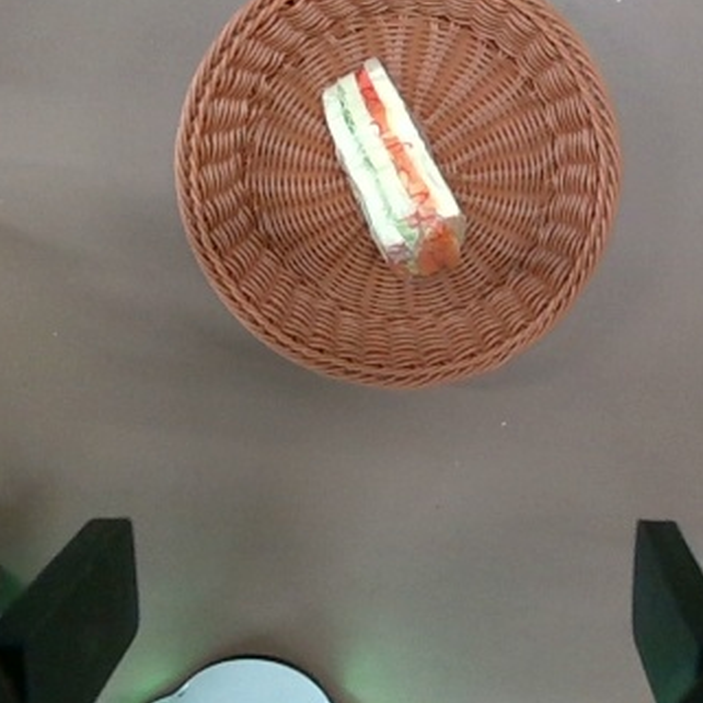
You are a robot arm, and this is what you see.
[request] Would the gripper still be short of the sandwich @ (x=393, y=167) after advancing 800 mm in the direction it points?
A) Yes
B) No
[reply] B
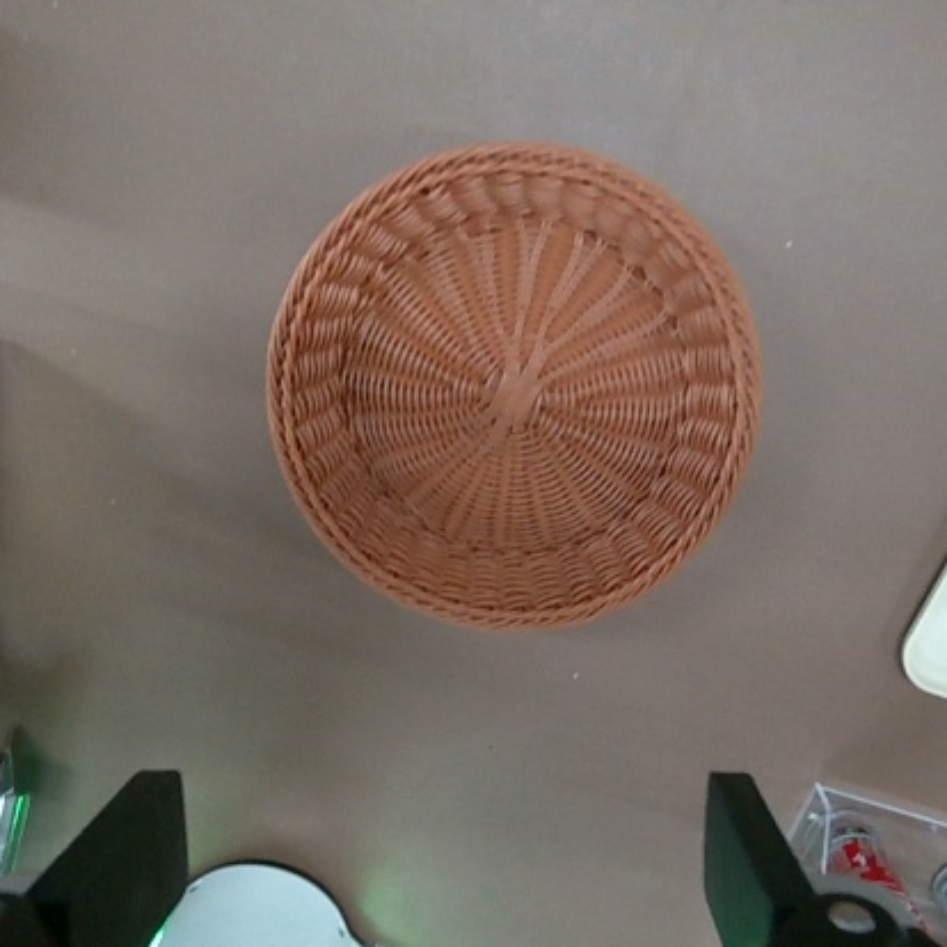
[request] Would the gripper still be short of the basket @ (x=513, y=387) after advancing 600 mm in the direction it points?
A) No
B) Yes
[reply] A
